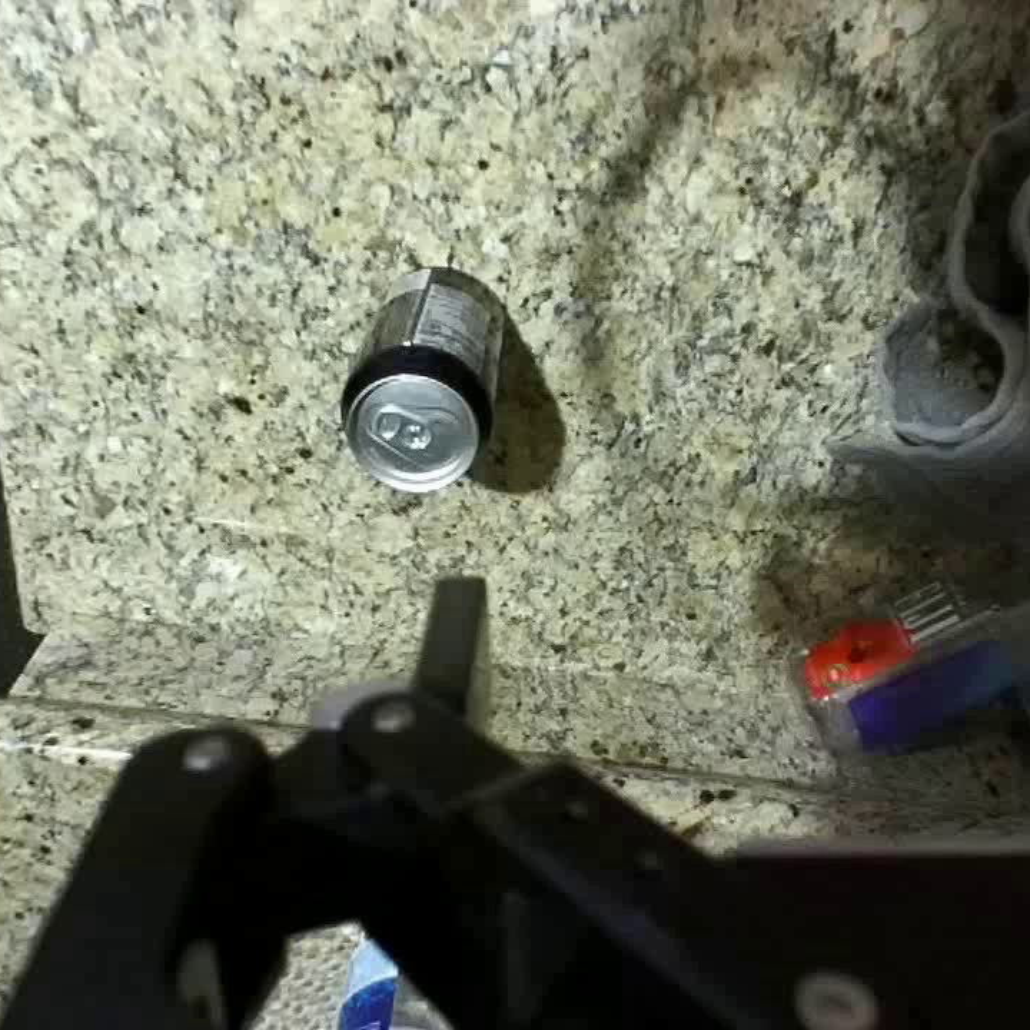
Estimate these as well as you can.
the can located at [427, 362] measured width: 59 mm
